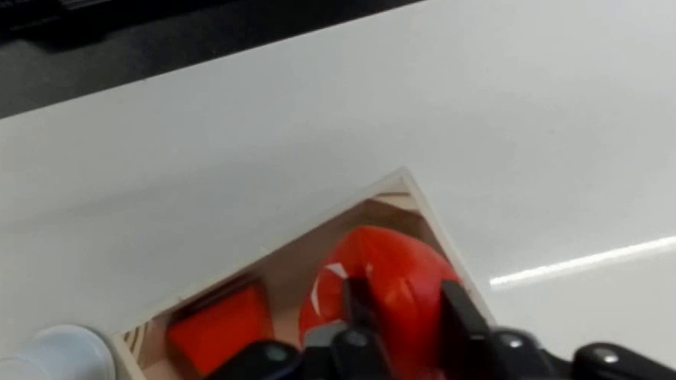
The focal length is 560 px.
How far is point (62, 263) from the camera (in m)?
0.283
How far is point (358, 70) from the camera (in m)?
0.272
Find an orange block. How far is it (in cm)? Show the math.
Position in the image: (218, 330)
Edge pixels: (181, 352), (268, 308)
Size in pixels = sqrt((268 - 181)**2 + (352 - 308)**2) = 97 px
Actual size ~ 4.0 cm
Distance from the camera = focal length * actual size / size in pixels = 560 * 4.0 / 97 = 23.1 cm
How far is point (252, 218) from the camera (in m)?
0.275
